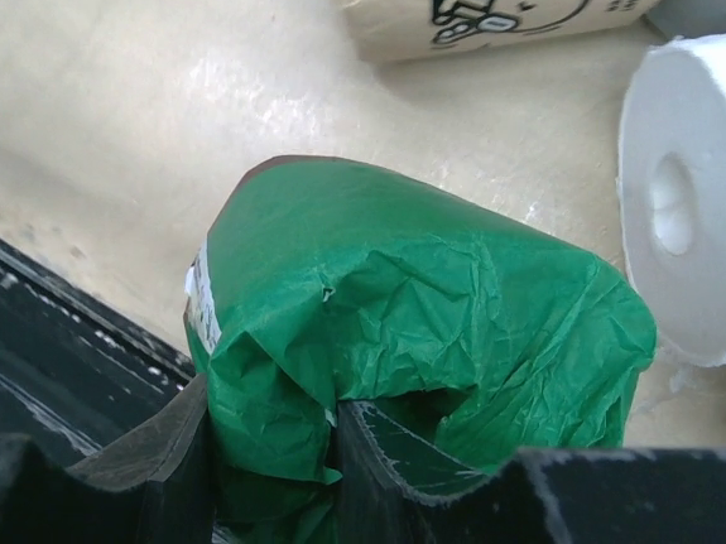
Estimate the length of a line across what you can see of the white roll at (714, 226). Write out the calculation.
Actual span ~ 10.1 cm
Edges: (714, 35), (714, 364)
Span in pixels = 364 - 35 = 329 px
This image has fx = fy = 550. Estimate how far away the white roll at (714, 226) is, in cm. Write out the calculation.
Depth = focal length * actual span / span in pixels = 550 * 10.1 / 329 = 16.9 cm
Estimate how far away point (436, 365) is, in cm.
11.4
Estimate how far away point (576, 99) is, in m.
0.25
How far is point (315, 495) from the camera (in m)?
0.12
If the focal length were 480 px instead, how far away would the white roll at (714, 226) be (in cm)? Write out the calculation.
Depth = focal length * actual span / span in pixels = 480 * 10.1 / 329 = 14.7 cm
